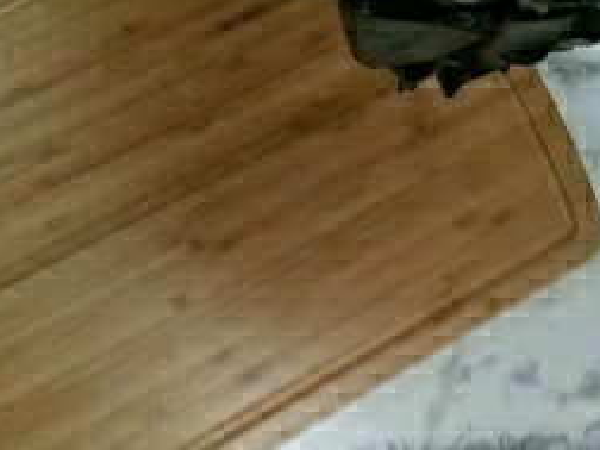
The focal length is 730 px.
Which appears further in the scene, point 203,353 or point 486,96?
point 486,96

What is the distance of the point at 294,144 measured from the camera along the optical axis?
40.5 centimetres

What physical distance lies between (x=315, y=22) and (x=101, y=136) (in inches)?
5.40

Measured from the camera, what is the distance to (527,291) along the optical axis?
406 millimetres

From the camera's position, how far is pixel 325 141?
16.03 inches

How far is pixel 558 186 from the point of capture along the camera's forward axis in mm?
415

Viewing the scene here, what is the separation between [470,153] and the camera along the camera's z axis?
41.3cm

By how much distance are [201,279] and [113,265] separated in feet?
0.153

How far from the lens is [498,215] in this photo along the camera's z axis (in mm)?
409

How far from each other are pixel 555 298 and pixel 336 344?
131 millimetres

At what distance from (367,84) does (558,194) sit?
0.124 metres

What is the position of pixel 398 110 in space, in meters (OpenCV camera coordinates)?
(0.056, -0.065, 0.414)

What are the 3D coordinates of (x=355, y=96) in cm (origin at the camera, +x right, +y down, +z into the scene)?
(3.2, -7.3, 41.4)

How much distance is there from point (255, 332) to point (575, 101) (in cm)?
23.8

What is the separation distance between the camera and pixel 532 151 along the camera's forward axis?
41.7 centimetres

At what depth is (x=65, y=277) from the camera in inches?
15.11

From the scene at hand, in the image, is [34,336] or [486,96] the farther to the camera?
[486,96]

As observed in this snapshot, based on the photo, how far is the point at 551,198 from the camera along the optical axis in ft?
1.357

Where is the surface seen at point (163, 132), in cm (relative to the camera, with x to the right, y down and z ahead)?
(-7.5, -5.1, 40.1)

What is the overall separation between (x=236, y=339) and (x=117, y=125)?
0.133 meters
